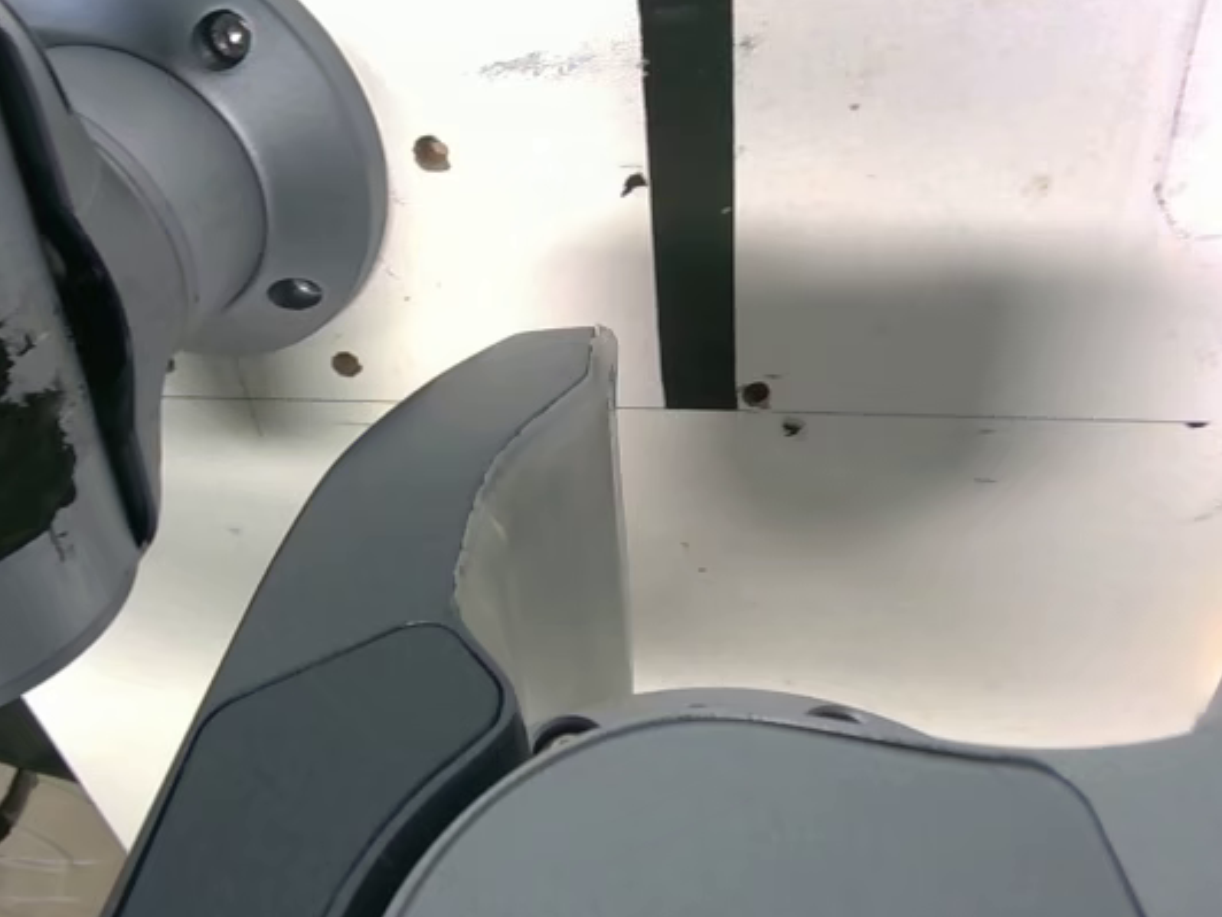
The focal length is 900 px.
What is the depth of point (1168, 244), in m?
0.202
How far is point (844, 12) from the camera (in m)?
0.185
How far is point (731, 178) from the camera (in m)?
0.209
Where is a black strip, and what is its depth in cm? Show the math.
Pixel: (697, 143)
Edge pixels: (648, 140), (733, 136)
Span in pixels = sqrt((733 - 648)^2 + (140 - 136)^2) = 85 px
Physical span: about 1.9 cm
Depth = focal length * physical span / span in pixels = 900 * 1.9 / 85 = 20.1 cm
